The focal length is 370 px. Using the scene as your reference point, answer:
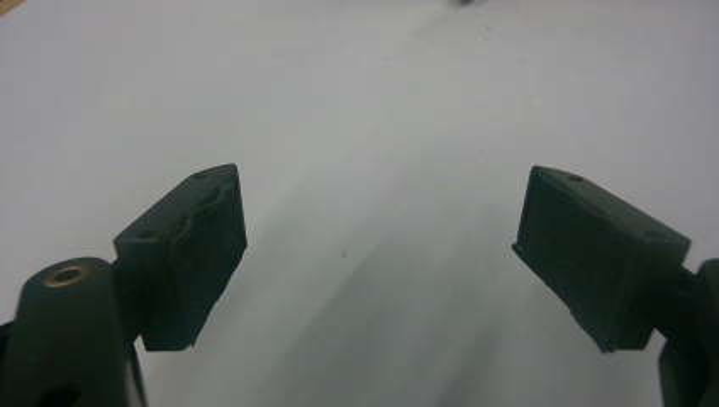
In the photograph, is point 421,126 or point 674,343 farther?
point 421,126

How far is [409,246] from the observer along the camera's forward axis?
0.132 metres

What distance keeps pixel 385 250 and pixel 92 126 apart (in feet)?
0.588

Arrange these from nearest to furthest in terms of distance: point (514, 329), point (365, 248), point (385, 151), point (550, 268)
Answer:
point (550, 268) → point (514, 329) → point (365, 248) → point (385, 151)

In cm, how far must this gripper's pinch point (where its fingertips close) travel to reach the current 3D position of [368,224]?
3.4

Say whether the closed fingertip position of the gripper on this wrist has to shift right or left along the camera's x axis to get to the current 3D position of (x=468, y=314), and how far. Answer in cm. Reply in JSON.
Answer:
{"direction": "right", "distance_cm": 3.0}

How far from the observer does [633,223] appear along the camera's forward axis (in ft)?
0.233

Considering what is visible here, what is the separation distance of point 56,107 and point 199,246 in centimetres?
20.9

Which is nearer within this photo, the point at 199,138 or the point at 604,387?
the point at 604,387

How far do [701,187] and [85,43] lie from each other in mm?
341

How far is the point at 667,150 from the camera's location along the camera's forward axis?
0.133 metres

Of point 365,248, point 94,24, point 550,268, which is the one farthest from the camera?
point 94,24

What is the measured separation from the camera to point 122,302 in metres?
0.065

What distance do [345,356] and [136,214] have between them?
113 millimetres

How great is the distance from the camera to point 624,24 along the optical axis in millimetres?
167

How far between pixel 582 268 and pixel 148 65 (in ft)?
0.804

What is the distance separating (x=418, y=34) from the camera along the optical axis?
18.9 centimetres

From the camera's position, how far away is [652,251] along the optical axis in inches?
2.60

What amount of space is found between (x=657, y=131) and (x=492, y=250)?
80mm

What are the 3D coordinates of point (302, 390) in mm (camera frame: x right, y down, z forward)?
(-18, 58, 114)

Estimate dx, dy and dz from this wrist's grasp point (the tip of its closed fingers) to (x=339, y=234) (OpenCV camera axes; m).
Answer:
(-0.012, 0.016, 0.031)

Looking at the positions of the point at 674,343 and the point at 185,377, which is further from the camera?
the point at 185,377

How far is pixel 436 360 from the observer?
0.112 m

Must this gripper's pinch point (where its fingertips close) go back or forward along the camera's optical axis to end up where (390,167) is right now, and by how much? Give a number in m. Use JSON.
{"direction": "forward", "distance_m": 0.043}

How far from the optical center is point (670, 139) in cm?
13.4

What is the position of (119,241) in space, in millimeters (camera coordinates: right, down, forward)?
(-44, 7, 68)

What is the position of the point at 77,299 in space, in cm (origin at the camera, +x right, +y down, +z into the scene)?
(-4.7, 1.6, 6.1)
